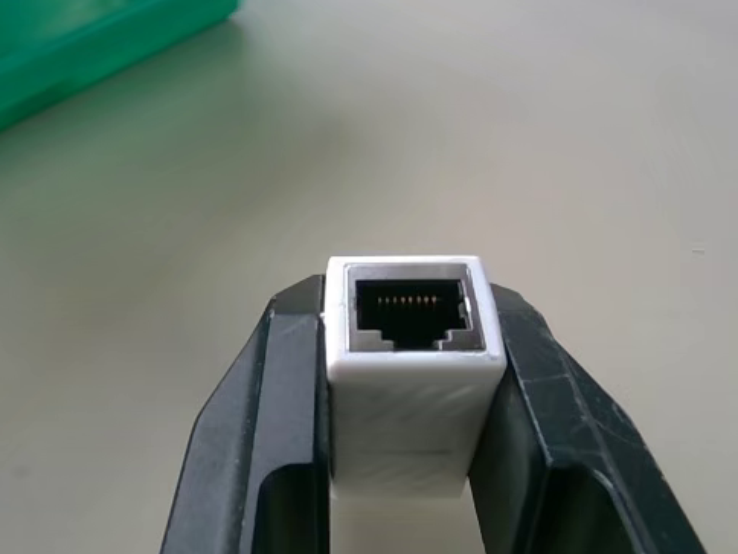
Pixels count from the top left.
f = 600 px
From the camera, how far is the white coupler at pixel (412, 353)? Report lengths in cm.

around 7.0 cm

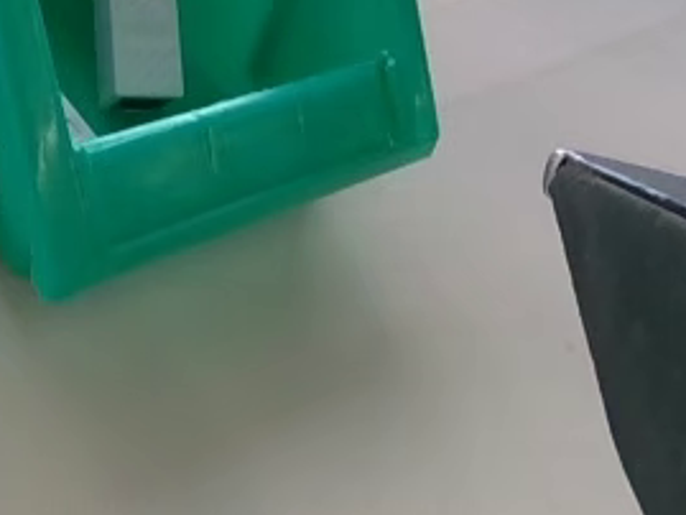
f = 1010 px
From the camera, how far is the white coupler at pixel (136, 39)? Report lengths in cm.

around 26.7 cm

